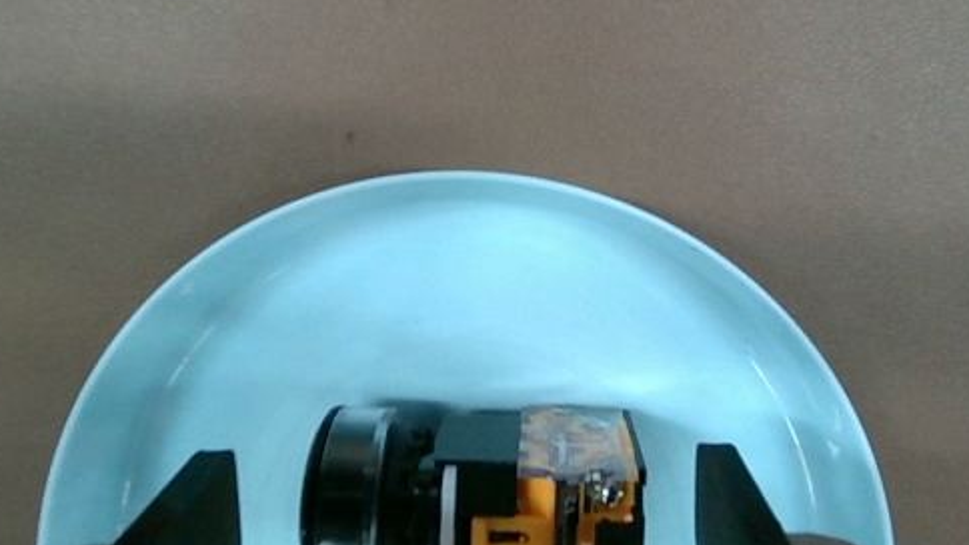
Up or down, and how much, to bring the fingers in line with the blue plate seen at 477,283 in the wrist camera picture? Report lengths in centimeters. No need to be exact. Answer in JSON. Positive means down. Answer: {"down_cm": -3}
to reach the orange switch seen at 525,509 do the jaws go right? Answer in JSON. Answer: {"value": true}
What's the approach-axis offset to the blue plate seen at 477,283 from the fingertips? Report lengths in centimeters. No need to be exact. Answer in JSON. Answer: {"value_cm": 2}
